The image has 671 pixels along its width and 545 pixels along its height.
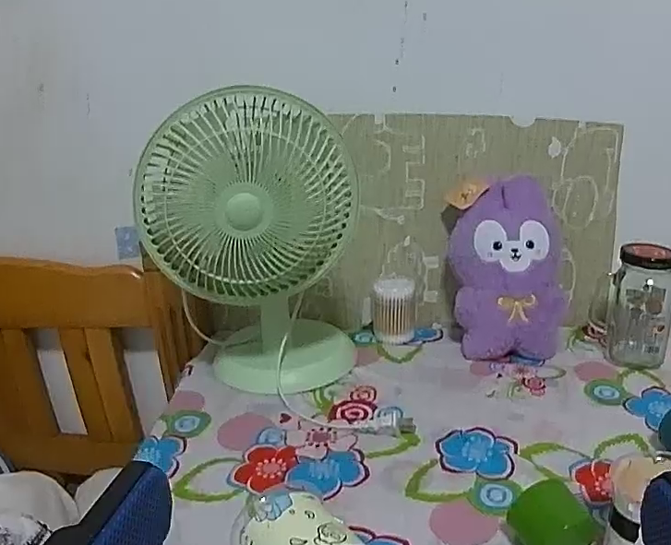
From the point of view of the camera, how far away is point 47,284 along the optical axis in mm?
742

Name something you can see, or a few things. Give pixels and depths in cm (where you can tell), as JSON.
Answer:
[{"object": "cotton-swab jar", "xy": [395, 310], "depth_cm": 71.0}, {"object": "purple plush toy", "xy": [508, 278], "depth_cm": 63.4}, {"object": "green cup", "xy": [548, 525], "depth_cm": 33.2}, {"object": "green desk fan", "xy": [253, 235], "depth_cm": 51.8}, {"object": "glass jar", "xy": [644, 305]}]

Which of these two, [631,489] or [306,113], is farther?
[306,113]

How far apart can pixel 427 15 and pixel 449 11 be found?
0.092ft

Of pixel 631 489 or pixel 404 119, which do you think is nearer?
pixel 631 489

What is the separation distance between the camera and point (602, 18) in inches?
24.46

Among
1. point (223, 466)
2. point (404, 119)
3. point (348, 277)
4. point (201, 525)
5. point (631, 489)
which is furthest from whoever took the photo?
point (348, 277)

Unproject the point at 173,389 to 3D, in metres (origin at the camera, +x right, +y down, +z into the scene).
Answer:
(-0.231, 0.161, 0.766)

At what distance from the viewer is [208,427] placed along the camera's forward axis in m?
0.549

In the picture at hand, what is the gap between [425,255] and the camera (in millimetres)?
736

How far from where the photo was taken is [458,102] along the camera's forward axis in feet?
2.218

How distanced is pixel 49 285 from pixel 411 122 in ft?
1.790

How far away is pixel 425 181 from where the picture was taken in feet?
2.327

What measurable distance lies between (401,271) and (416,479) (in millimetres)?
338

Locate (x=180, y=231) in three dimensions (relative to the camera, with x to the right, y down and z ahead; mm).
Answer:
(-148, -39, 527)

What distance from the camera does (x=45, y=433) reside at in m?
0.838

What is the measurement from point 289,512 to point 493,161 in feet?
1.698

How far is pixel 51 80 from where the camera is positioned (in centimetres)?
69.5
